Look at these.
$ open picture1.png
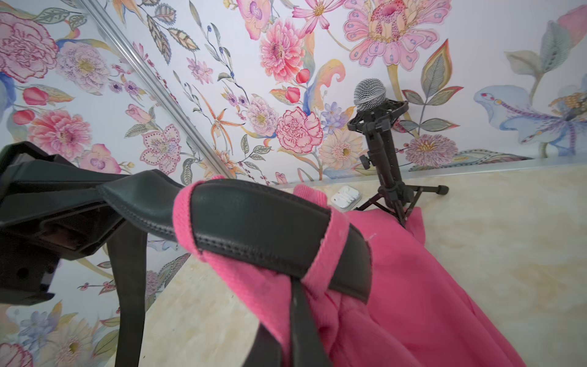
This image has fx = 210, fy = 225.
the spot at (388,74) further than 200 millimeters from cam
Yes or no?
Yes
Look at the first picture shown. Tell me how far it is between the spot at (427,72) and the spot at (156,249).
873 millimeters
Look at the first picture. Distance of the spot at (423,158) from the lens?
452 millimeters
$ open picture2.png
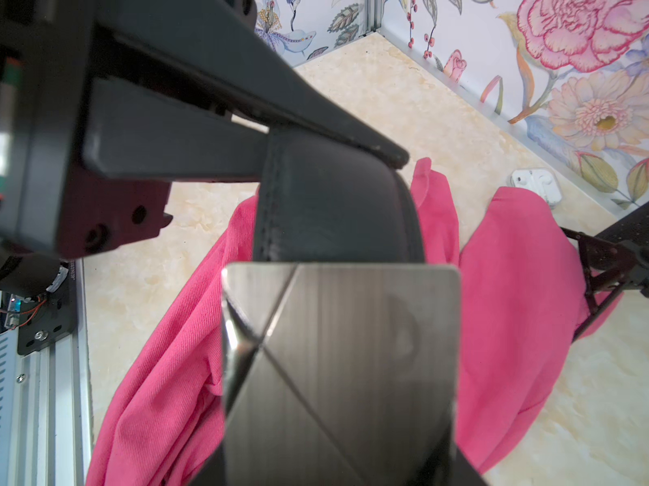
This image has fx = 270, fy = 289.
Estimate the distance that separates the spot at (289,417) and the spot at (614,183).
546 millimeters
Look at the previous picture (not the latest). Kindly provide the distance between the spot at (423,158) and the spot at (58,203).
551 millimeters
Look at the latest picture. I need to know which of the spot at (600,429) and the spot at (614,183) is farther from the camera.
The spot at (614,183)
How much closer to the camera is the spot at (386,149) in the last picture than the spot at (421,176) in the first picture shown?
357 millimeters
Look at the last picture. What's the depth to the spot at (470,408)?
271 millimeters
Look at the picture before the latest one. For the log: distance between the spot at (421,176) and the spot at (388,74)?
207 millimeters
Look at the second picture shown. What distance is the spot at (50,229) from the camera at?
65 millimeters
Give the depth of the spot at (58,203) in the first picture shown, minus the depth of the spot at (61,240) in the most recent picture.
53 millimeters
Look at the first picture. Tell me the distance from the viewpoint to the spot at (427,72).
354 millimeters
